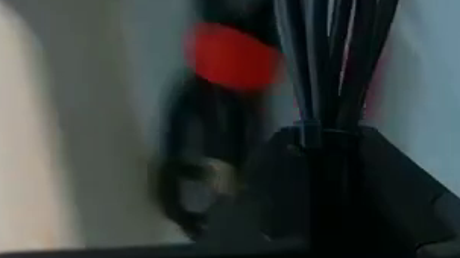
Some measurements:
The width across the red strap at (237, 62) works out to 2.2 cm.
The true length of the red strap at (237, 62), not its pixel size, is 3.5 cm.
